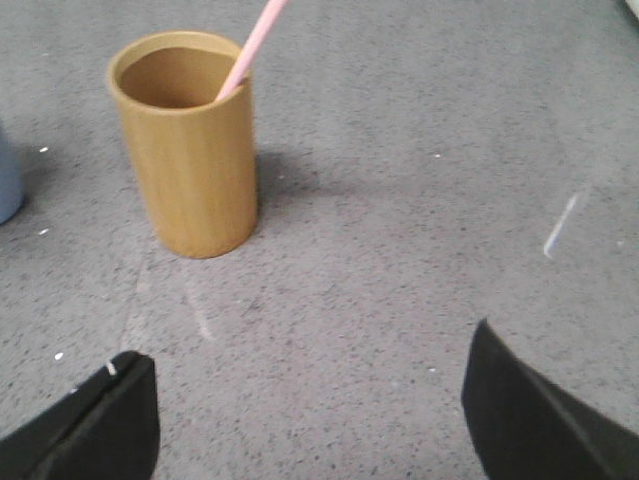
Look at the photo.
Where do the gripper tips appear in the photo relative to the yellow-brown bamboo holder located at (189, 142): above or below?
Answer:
below
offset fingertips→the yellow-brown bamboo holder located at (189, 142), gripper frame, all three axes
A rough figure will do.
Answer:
65 mm to the left, 21 mm up, 192 mm forward
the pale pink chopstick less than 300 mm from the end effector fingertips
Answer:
yes
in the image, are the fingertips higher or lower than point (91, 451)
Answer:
higher
